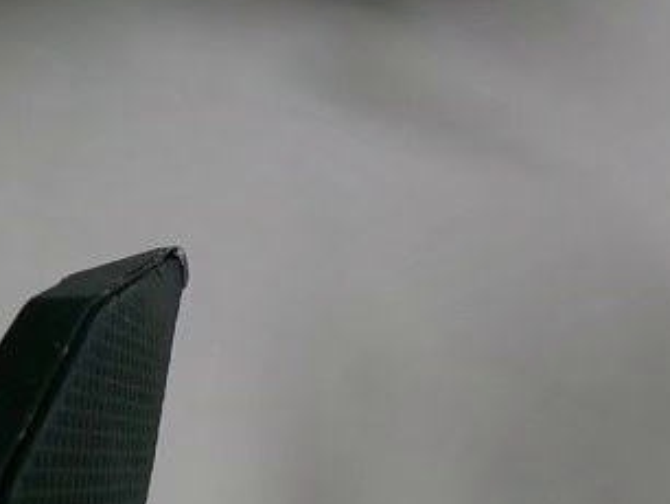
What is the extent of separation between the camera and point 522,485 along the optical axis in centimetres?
16.2

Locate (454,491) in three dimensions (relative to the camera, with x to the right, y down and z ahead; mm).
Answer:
(22, 45, 164)

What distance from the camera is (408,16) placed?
27.3cm

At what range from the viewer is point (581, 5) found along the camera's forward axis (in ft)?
0.90

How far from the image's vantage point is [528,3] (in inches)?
10.86

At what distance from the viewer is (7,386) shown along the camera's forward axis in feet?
0.23

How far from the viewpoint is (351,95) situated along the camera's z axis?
0.25 meters

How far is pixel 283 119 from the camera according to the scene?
0.24 m

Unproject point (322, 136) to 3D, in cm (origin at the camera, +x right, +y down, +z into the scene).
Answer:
(-0.3, -3.2, 23.6)

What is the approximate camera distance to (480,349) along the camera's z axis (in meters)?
0.18

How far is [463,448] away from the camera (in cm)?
16.9
